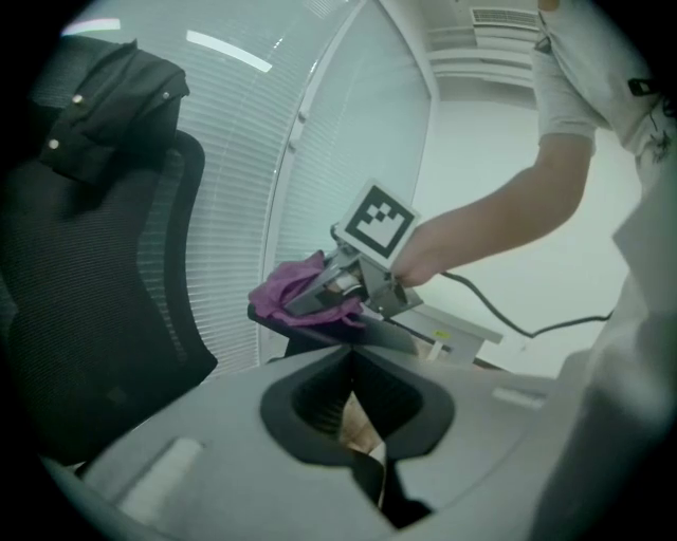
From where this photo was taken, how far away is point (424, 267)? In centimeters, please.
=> About 16 cm from the camera.
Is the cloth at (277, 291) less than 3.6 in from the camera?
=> No.
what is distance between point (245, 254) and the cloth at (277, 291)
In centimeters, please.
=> Around 35 cm, point to point.
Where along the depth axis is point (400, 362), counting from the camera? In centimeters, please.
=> 8 cm from the camera.
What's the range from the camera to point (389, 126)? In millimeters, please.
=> Somewhere near 712 mm.
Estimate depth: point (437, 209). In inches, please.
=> Roughly 45 in from the viewpoint.
